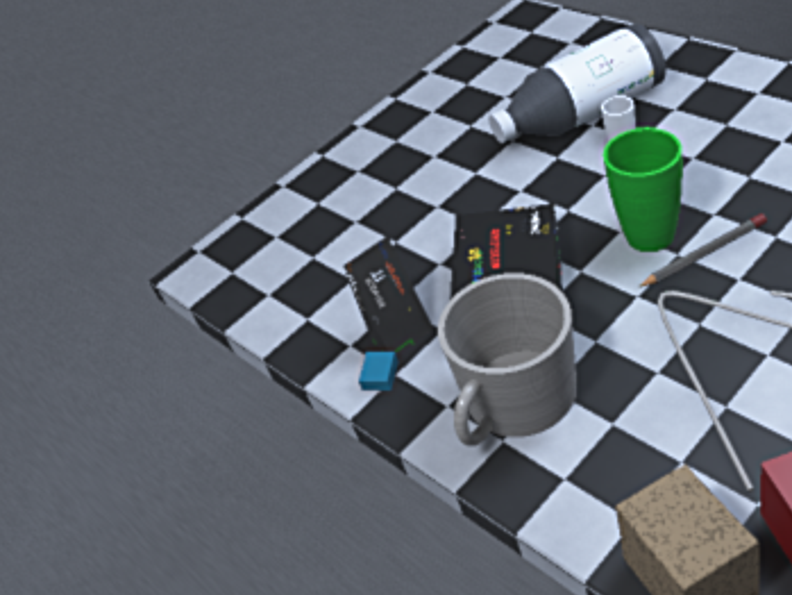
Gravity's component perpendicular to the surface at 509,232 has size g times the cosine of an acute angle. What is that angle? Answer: approx. 0 deg
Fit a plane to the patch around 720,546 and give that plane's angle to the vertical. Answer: approx. 89 deg
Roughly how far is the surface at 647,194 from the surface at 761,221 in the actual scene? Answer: approx. 11.6 cm
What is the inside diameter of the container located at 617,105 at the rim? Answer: approx. 2.7 cm
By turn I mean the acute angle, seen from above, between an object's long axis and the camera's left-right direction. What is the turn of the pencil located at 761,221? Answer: approx. 25 deg
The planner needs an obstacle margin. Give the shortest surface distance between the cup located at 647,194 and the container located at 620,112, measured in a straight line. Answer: approx. 10.5 cm
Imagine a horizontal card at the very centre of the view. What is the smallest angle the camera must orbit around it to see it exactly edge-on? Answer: approx. 43 deg
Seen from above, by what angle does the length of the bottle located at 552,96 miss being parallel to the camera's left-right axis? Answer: approx. 26 deg
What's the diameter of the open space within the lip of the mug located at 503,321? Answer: approx. 8.7 cm
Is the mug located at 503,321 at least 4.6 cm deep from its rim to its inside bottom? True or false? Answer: true
